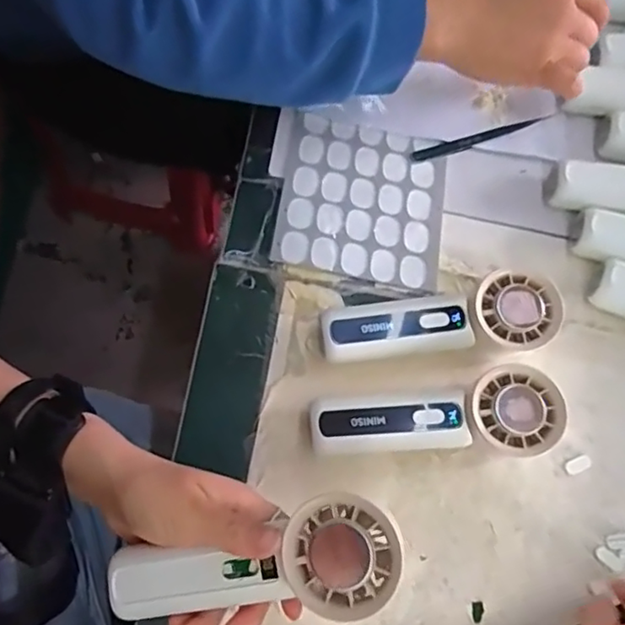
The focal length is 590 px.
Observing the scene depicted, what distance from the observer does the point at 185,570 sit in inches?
12.09

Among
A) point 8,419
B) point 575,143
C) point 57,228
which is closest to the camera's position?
point 8,419

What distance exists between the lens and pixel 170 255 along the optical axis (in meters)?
1.173

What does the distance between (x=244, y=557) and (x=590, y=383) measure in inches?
11.56

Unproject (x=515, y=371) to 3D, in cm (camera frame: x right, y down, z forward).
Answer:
(12.9, 3.8, 39.5)

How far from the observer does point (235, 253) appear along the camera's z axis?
0.445m

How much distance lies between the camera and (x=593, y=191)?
18.99 inches

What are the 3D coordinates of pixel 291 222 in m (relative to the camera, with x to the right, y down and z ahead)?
(-0.017, -0.070, 0.458)

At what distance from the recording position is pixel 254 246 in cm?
45.0

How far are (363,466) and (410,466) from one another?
3.3cm

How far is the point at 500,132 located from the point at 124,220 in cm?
85.7

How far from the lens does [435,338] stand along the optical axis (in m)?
0.409

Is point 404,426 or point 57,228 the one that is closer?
point 404,426

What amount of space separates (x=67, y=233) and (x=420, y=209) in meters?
0.965

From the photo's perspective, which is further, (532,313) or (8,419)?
(532,313)

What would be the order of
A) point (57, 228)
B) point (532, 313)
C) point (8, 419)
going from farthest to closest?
point (57, 228) → point (532, 313) → point (8, 419)

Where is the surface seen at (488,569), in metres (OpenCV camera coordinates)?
(0.115, 0.169, 0.404)

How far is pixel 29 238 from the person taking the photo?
1245 millimetres

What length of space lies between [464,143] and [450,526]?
30.2cm

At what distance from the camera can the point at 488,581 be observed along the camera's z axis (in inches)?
15.80

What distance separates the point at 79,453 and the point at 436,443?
22.3cm

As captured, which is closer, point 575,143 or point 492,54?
point 492,54

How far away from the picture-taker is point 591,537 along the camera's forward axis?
0.420 meters
